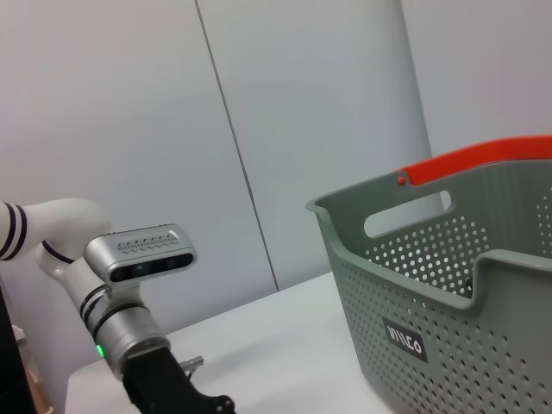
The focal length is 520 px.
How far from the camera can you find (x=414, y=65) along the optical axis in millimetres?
906

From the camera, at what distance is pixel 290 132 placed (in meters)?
0.89

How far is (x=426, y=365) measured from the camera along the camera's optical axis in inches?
14.86

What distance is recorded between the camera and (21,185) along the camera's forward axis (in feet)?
2.52

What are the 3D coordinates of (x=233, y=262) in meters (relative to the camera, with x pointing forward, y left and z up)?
(0.894, 0.083, -0.091)

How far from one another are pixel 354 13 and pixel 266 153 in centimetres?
28.1

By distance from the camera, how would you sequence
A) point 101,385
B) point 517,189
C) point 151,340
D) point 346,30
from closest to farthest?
point 151,340
point 517,189
point 101,385
point 346,30

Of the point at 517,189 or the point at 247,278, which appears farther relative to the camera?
the point at 247,278

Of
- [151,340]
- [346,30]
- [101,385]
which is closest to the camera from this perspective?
[151,340]

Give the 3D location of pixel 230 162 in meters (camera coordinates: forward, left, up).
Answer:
(0.866, 0.084, 0.078)

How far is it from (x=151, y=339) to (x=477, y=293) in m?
0.31

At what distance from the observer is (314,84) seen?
2.924 ft

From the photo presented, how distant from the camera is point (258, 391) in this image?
0.59 metres

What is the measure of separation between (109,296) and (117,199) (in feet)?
1.10

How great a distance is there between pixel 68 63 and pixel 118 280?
16.69 inches

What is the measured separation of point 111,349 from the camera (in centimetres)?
48.4

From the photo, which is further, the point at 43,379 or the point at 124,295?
the point at 43,379

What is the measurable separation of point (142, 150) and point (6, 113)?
0.631 ft

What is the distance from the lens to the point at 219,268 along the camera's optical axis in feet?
2.91

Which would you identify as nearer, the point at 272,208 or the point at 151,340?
the point at 151,340

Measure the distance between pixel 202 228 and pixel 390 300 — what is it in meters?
0.52

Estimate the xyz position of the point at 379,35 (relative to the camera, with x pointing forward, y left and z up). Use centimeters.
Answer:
(91.1, -16.9, 30.1)

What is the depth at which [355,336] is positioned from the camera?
0.52 m
